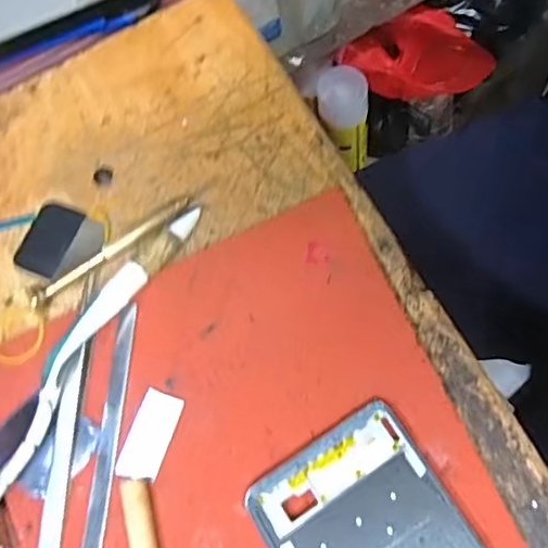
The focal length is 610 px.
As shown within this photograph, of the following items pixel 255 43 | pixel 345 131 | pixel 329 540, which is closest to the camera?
pixel 329 540

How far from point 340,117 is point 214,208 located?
468 mm

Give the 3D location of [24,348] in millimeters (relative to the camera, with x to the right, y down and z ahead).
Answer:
(-122, 36, 314)

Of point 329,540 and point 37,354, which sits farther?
point 37,354

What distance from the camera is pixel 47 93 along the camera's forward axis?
35.7cm

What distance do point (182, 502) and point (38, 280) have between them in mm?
134

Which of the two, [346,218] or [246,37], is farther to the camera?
[246,37]

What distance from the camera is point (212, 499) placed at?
281 mm

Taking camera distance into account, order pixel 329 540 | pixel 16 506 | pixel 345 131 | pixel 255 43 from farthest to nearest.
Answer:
1. pixel 345 131
2. pixel 255 43
3. pixel 16 506
4. pixel 329 540

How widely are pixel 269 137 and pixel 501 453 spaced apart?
195 mm

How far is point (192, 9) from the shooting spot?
356 millimetres

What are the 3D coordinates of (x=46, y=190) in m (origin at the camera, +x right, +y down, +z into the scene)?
(-0.123, -0.046, 0.340)

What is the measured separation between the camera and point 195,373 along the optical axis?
29.8 cm

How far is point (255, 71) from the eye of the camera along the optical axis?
13.47 inches

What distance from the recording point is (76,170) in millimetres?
342

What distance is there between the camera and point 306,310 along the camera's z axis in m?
0.299

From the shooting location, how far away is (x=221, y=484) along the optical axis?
282 millimetres

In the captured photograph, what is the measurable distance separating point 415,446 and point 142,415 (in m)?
0.126

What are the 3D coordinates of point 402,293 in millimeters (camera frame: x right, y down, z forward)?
(63, 9, 297)

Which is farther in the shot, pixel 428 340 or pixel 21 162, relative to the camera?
pixel 21 162

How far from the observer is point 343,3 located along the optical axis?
547 mm

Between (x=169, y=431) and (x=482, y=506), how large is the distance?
143mm

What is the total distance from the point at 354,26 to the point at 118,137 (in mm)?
296
